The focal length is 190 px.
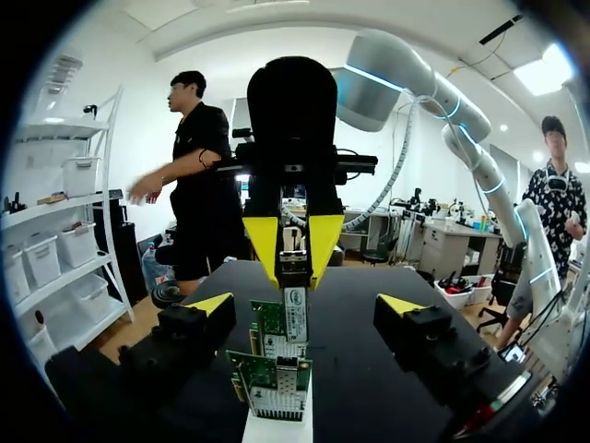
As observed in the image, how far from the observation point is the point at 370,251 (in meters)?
2.063

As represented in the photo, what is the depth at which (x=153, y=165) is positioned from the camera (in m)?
1.705

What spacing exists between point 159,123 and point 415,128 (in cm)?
370.7

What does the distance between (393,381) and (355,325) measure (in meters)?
0.160

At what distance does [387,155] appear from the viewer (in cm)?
274.1

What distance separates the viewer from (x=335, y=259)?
2311mm

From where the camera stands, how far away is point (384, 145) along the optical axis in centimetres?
270.7

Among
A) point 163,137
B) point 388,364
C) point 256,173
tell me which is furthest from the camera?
point 163,137

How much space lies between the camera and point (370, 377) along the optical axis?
219 millimetres

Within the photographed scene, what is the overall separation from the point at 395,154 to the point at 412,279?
9.109 ft

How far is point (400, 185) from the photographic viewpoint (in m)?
2.774

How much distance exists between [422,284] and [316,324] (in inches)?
15.05

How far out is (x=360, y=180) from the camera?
9.347ft

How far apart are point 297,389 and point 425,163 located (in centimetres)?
335.6

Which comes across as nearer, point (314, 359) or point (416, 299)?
point (314, 359)

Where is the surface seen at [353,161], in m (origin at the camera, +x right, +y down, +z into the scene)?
(0.045, -0.058, 0.166)

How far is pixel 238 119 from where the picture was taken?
284.3 centimetres

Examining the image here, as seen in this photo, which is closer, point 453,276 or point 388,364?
point 388,364

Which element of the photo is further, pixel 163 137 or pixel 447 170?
pixel 447 170

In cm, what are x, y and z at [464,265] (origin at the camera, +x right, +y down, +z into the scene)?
(176.6, 43.7, 156.5)

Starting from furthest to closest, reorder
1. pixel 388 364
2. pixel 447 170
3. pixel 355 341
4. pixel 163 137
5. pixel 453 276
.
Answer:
1. pixel 447 170
2. pixel 163 137
3. pixel 453 276
4. pixel 355 341
5. pixel 388 364

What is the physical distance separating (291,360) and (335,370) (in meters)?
0.196

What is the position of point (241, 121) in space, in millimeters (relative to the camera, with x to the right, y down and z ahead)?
(-1073, -1779, 2848)
